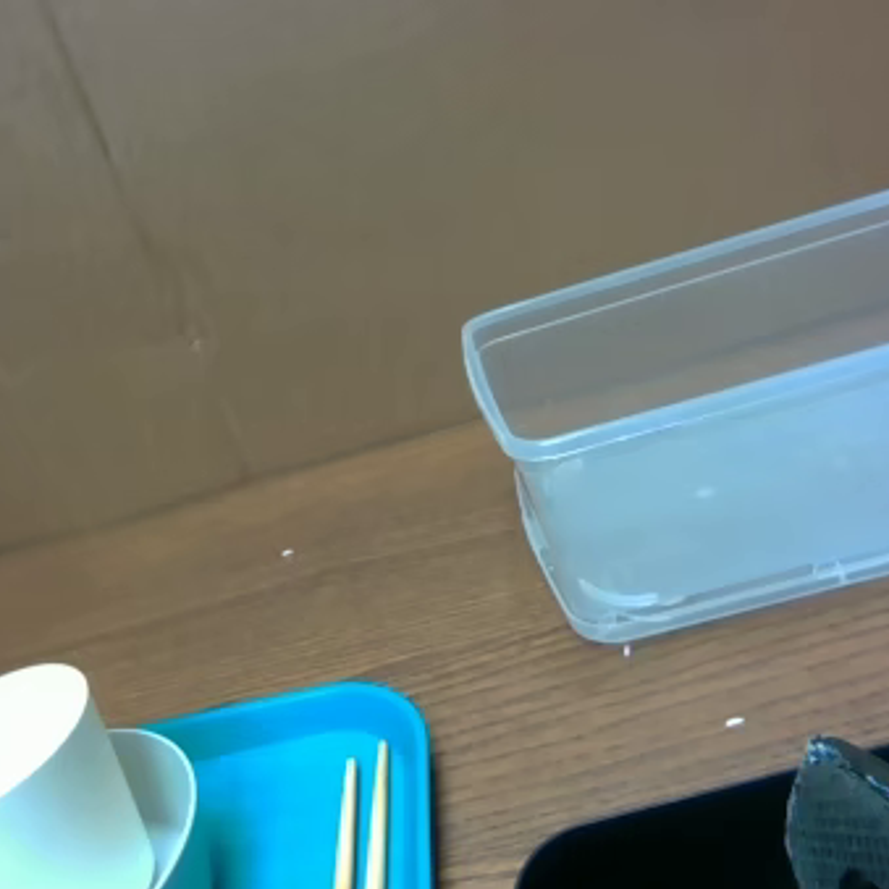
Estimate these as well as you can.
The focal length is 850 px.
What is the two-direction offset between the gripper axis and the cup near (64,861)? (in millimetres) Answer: Go 105 millimetres to the left and 161 millimetres down.
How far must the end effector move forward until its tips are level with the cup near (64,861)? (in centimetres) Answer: About 12.6 centimetres.
